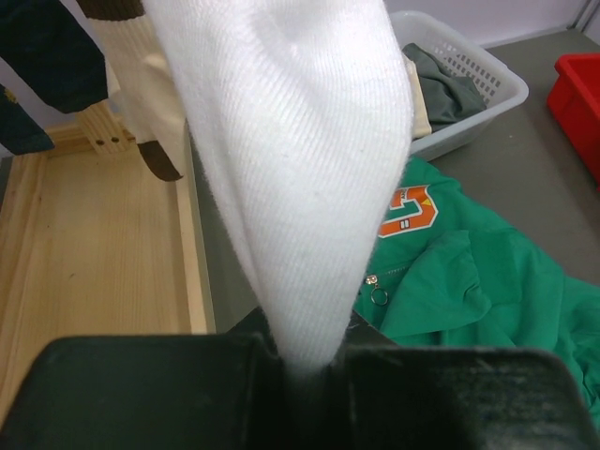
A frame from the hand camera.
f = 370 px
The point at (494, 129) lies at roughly 23.1 inches from the camera.
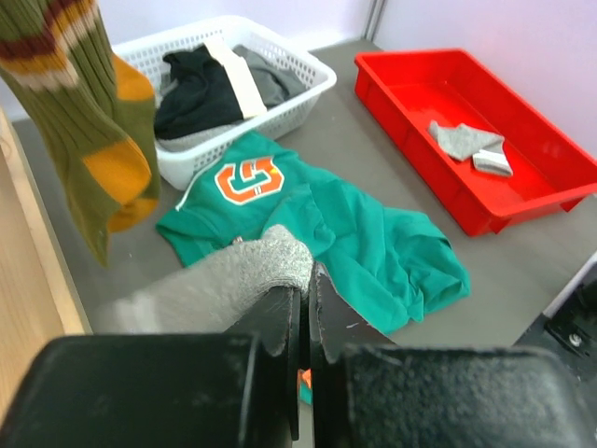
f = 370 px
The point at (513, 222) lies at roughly 23.1 inches from the camera.
